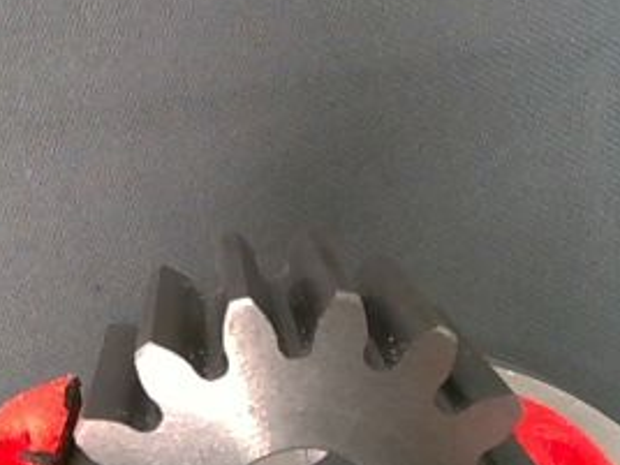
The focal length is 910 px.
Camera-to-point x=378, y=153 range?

170mm.

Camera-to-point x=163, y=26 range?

162mm.

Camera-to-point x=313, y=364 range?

75mm.

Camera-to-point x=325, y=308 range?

75mm.

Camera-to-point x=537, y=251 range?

176mm.

